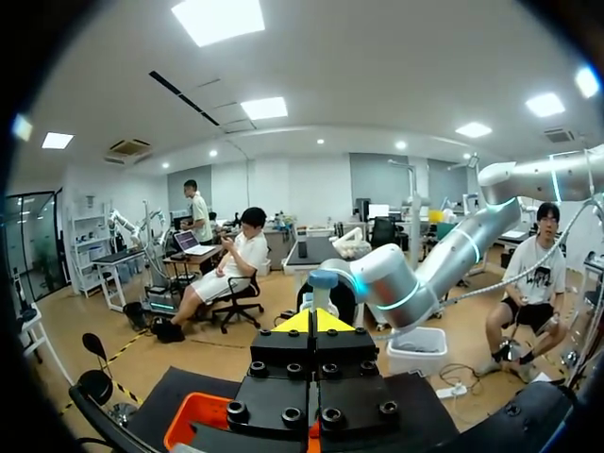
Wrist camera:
The depth of the point at column 386, row 322 is 164 cm.
The depth of the point at column 250, row 121 is 274 cm.
The depth of the point at column 421, row 171 is 491 cm.
The depth of the point at column 260, row 111 is 236 cm.
